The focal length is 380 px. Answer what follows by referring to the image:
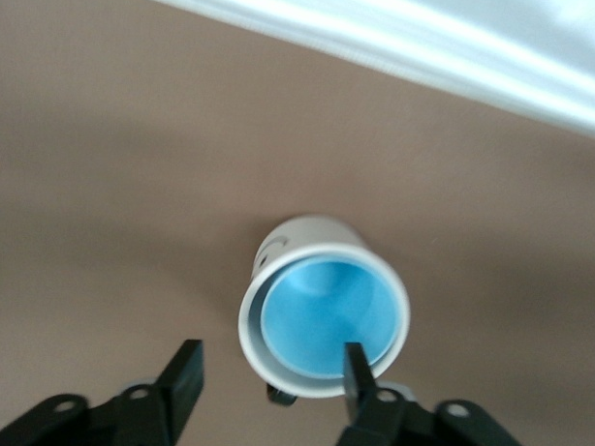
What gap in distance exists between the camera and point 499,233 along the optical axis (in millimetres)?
281

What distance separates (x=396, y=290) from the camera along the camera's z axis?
21.0 cm

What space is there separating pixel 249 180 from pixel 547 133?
0.21 meters

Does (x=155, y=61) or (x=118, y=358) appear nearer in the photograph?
(x=155, y=61)

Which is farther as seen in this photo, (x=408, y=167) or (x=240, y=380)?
(x=240, y=380)

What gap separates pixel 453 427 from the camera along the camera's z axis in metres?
0.10

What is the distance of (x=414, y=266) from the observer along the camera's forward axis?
28.5cm

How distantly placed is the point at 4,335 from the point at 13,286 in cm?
4.3

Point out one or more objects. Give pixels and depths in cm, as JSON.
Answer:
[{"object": "mug", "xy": [294, 237], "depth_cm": 22.3}, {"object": "blue cup", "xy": [322, 321], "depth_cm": 24.3}]

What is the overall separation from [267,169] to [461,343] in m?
0.21

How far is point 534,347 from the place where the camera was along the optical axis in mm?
307

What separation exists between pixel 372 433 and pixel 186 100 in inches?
8.93

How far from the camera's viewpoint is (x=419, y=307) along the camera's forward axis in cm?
29.4

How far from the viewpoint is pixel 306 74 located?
0.813 ft

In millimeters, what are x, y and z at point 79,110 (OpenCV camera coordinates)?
(-145, -75, 248)

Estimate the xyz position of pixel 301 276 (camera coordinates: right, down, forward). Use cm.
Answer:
(0.3, 3.8, 26.8)

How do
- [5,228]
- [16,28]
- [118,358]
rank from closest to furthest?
[16,28], [5,228], [118,358]

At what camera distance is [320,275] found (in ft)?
0.88
